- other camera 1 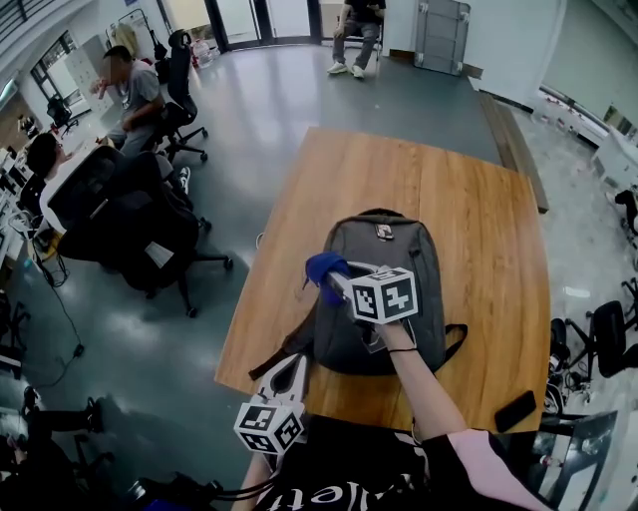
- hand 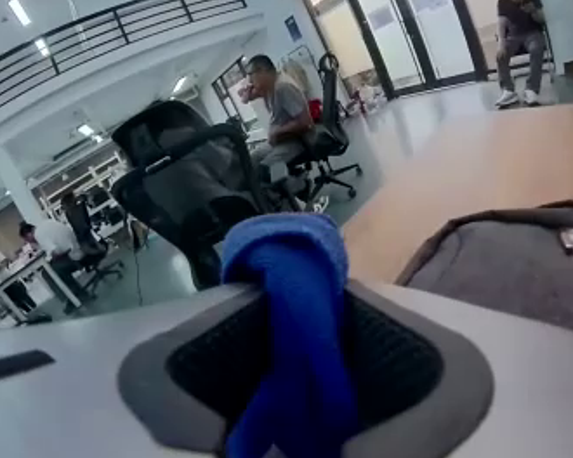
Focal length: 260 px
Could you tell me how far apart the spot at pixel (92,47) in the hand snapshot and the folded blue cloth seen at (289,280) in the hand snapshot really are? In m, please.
Approximately 5.39 meters.

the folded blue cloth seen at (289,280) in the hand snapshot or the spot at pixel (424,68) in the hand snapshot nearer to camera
The folded blue cloth seen at (289,280) in the hand snapshot.

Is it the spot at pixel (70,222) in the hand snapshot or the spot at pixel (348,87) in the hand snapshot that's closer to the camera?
The spot at pixel (70,222) in the hand snapshot.

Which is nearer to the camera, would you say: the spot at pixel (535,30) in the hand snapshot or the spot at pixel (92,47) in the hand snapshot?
The spot at pixel (535,30) in the hand snapshot.

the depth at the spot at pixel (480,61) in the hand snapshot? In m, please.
Approximately 2.44 meters.

